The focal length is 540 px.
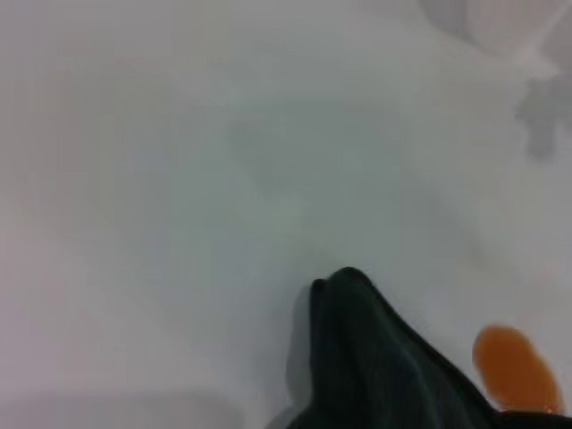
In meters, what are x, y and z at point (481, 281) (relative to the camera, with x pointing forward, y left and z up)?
(0.271, -0.099, -0.032)

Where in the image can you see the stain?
(517, 368)

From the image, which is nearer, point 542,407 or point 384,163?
point 542,407

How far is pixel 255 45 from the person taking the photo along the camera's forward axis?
0.33 m

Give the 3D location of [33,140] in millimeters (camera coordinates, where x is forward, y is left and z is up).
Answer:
(278, 125, 39)

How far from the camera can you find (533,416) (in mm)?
237

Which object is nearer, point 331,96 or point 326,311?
point 326,311

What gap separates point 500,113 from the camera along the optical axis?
330 millimetres

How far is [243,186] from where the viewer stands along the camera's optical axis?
11.05 inches

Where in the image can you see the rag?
(375, 358)

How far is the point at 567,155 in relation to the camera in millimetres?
320

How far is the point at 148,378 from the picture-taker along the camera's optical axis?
0.745 feet

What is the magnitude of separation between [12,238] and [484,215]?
234mm

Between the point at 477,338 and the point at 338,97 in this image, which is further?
the point at 338,97

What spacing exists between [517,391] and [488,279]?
0.06m

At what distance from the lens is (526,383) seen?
0.24 m

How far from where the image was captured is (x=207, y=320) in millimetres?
243

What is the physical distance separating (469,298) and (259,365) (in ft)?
0.35

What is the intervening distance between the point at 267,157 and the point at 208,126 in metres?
0.04
